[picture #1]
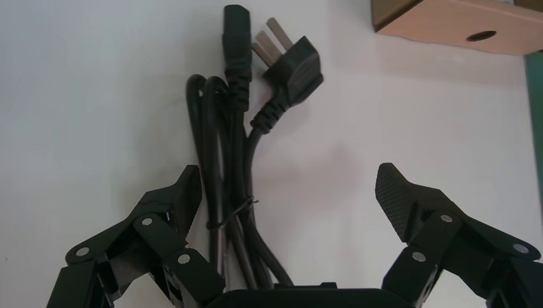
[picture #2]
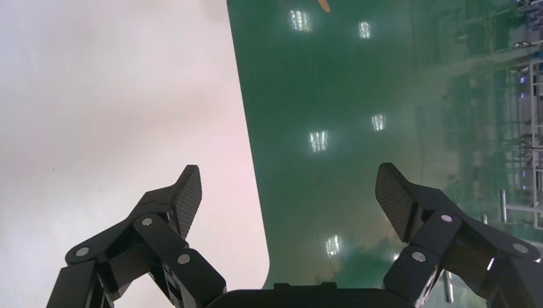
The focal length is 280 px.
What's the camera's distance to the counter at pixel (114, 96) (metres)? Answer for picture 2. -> 0.288m.
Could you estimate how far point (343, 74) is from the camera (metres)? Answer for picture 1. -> 0.199m.
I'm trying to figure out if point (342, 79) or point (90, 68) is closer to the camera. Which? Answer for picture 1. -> Point (90, 68).
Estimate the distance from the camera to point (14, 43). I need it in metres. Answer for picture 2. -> 0.238m.
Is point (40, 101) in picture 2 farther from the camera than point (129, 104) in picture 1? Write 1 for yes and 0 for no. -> 1
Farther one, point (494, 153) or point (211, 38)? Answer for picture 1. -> Point (494, 153).
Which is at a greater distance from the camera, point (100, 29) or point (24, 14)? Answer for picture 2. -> Point (100, 29).
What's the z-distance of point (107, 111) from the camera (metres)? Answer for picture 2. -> 0.284m.
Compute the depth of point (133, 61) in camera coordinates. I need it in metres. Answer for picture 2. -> 0.299m.
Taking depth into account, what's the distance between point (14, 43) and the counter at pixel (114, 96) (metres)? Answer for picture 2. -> 0.084m.
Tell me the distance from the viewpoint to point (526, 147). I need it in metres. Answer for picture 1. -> 0.273m.
